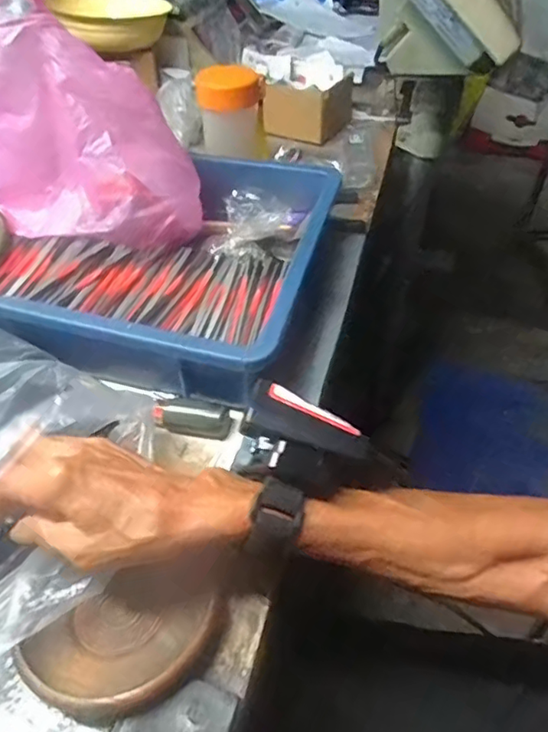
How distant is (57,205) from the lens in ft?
1.734

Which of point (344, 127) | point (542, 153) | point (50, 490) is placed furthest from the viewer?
point (542, 153)

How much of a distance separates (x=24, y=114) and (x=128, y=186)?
10.2cm

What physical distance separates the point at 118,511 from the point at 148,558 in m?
0.028

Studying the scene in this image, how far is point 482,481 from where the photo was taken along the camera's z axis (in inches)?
45.00

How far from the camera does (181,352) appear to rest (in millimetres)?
416

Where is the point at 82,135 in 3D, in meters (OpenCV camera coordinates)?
(-0.163, -0.195, 0.487)

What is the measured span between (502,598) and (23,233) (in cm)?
48.6

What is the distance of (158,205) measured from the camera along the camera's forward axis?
52.3 cm

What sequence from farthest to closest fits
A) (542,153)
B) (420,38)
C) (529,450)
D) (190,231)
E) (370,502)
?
(542,153) → (529,450) → (420,38) → (190,231) → (370,502)

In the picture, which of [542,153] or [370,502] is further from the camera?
[542,153]

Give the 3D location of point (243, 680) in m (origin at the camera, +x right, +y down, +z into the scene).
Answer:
(-0.017, 0.175, 0.328)

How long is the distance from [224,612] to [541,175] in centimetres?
232.9

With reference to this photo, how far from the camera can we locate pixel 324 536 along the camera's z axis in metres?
0.309

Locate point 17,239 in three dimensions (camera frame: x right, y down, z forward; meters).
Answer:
(-0.238, -0.117, 0.535)

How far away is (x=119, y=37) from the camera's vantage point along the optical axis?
0.899 m

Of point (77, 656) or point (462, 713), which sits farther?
point (462, 713)

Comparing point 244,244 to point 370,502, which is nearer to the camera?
point 370,502

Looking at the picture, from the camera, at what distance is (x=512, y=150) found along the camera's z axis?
86.46 inches

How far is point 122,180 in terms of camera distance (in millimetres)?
503

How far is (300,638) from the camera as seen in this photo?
467 millimetres

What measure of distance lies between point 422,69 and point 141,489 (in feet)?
1.835

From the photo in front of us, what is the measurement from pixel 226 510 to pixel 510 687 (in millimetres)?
284
